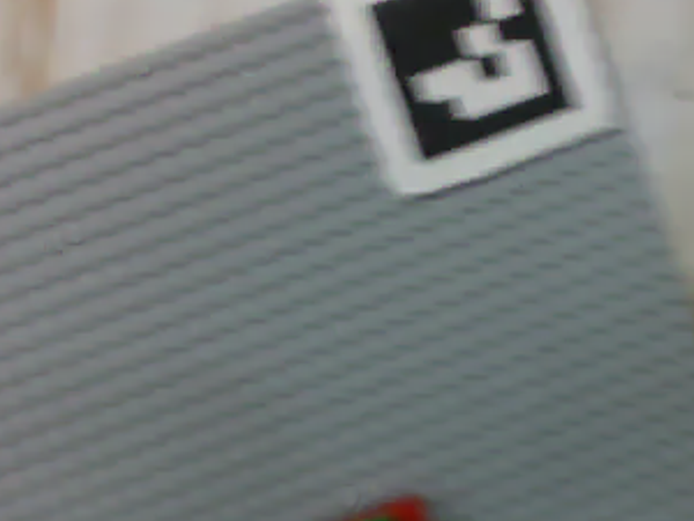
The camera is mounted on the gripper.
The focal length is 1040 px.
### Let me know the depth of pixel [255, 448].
12.9 in

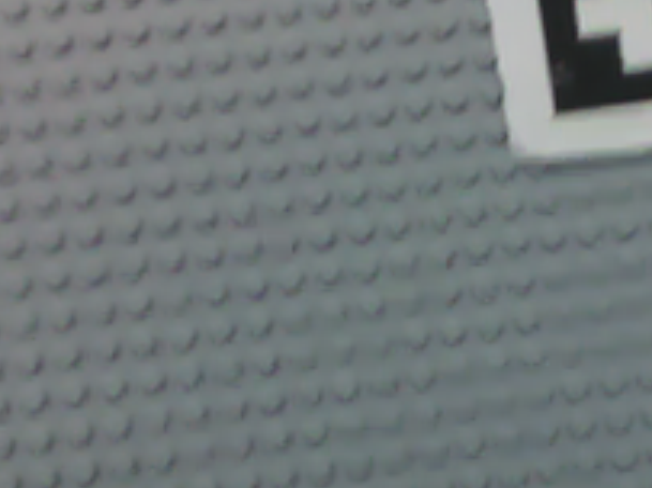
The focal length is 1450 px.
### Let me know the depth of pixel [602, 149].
12.0 in

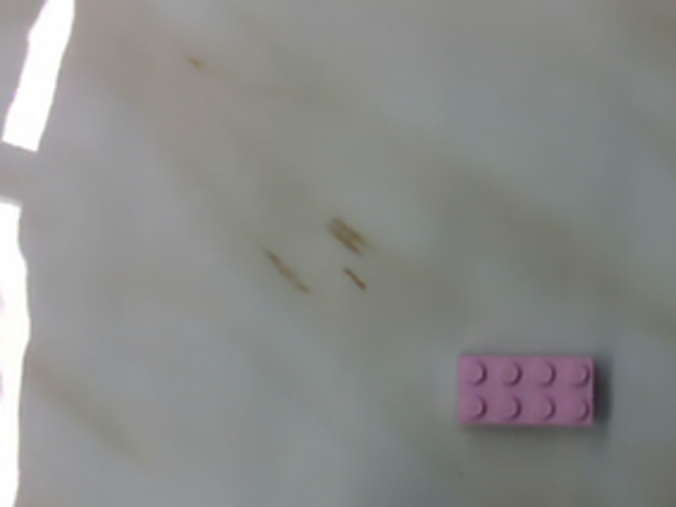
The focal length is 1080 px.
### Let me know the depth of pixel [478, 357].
9.7 in

